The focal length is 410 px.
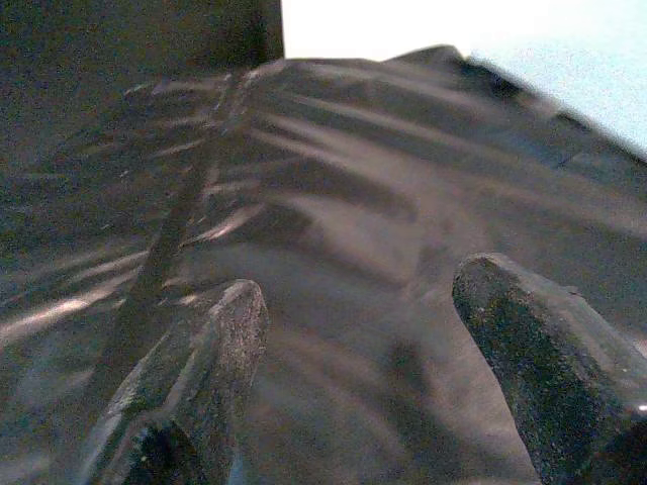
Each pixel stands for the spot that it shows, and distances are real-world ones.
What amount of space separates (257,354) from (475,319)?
53 mm

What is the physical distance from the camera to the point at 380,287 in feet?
0.577

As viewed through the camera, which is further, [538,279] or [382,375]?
[382,375]

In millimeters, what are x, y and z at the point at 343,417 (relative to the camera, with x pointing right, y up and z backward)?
(4, -59, -135)

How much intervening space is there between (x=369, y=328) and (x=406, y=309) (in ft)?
0.060

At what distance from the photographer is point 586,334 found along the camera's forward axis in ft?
0.217

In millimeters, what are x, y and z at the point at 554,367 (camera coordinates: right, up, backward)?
(37, -21, -67)

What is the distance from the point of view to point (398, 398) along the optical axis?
5.55 inches

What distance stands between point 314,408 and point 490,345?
73 mm

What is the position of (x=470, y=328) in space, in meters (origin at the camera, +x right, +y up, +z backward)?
(0.035, -0.022, -0.101)

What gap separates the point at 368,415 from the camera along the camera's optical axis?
13.6 centimetres

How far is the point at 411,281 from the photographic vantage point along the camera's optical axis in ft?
0.584

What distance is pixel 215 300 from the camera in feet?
0.273

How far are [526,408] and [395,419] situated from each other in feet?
0.221

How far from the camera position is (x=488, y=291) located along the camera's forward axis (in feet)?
0.291

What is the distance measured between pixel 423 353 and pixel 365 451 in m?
0.043

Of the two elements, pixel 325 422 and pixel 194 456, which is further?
pixel 325 422

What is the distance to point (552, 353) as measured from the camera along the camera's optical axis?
0.222 ft

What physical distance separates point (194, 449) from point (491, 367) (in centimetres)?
6.3

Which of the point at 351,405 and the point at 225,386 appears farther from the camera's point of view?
the point at 351,405

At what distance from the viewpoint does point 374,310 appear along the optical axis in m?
0.168
